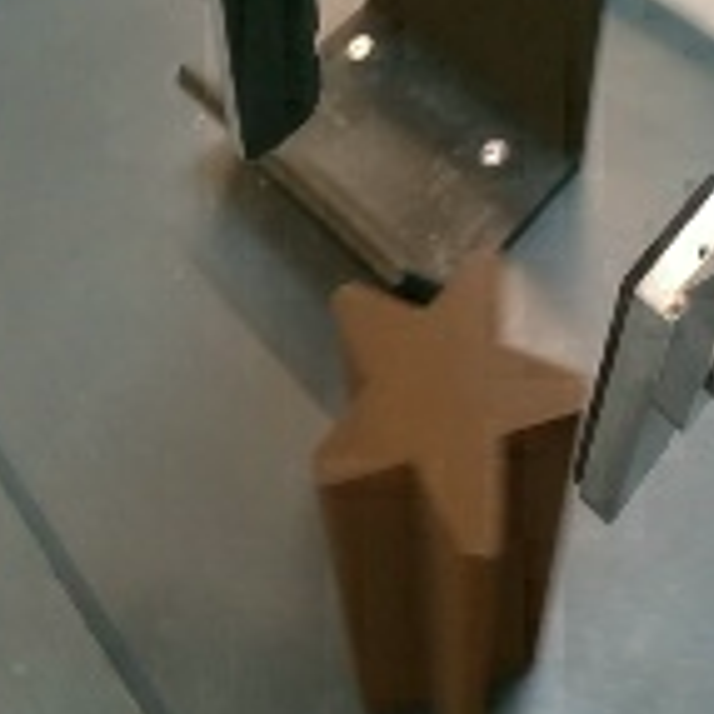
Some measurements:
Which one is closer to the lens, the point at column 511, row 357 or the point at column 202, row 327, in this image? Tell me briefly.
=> The point at column 511, row 357 is in front.
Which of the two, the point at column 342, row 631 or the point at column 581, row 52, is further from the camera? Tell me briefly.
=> That would be the point at column 581, row 52.
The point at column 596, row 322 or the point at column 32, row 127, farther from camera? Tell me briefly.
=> Farther: the point at column 32, row 127
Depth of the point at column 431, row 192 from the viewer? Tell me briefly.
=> Its depth is about 0.305 metres.
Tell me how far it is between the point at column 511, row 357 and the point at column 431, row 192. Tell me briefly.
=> 0.162 metres
